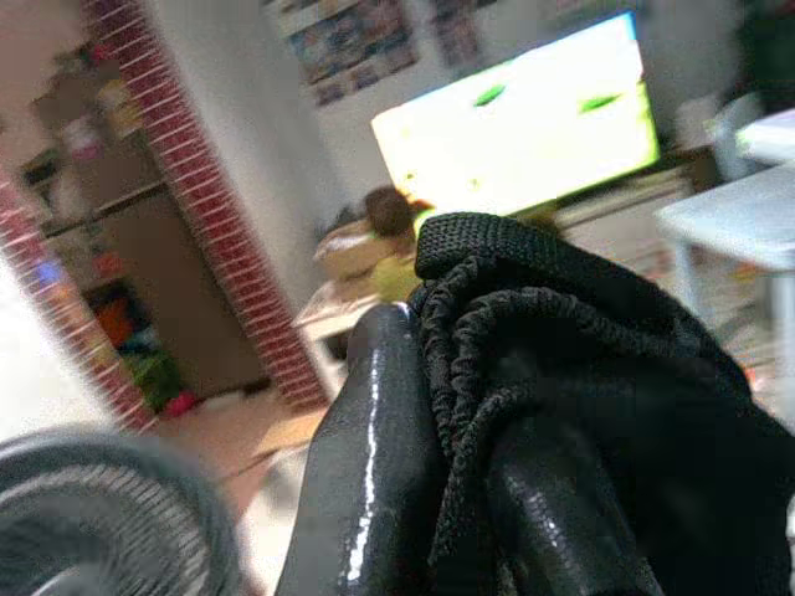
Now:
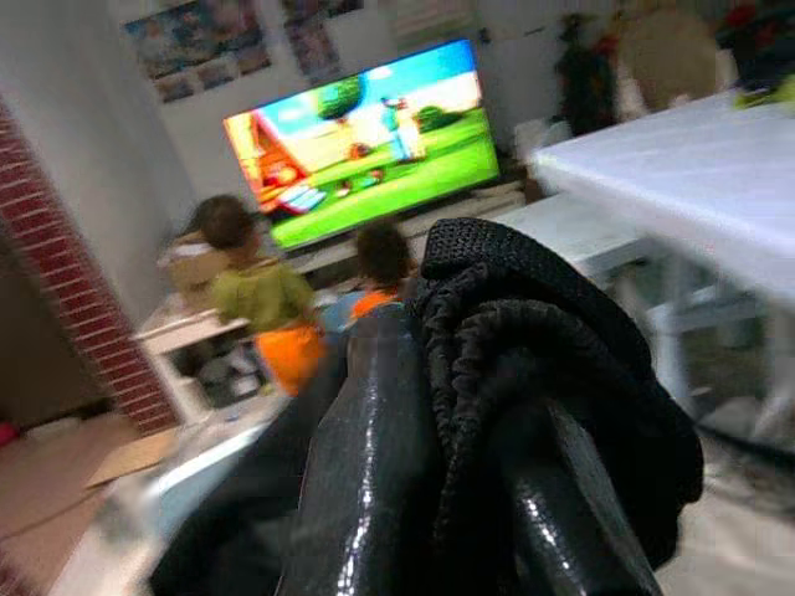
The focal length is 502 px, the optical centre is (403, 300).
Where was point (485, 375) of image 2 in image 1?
on the gripper
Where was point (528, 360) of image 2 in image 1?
on the gripper
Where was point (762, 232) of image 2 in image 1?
out of view
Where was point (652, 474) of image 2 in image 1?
on the gripper
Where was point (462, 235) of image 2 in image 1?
on the gripper
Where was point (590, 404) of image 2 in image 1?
on the gripper
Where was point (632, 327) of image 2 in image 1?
on the gripper
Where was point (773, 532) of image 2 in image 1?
out of view
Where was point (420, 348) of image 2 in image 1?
on the gripper
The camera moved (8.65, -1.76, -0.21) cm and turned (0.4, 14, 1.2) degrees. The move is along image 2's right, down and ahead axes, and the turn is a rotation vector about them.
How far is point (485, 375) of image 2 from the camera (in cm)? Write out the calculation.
In image 1: it moves with the camera, so can't triangulate
Depth by eye ~ 6.5 cm
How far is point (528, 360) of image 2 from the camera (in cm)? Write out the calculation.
In image 1: it moves with the camera, so can't triangulate
Depth by eye ~ 6.9 cm
